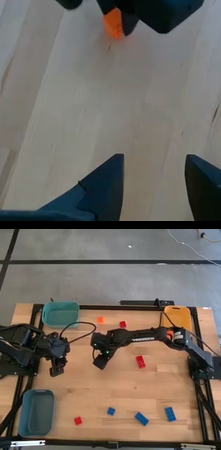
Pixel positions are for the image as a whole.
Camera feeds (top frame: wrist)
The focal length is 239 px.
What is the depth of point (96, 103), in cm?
32.3
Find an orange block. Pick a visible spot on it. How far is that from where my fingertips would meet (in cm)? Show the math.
Where the fingertips would meet: at (154, 167), depth ≈ 11.0 cm
Orange block: at (113, 24), depth ≈ 31.1 cm
Forward = object depth − fingertip depth = 31.1 − 11.0 = 20.1 cm
Right of the fingertips ≈ -3.5 cm
Down from the fingertips ≈ -15.1 cm
Straight-line distance = √(forward² + right² + down²) = √(20.1² + (-3.5)² + (-15.1)²) = 25.4 cm
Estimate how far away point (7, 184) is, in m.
0.311
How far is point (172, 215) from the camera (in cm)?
31.7
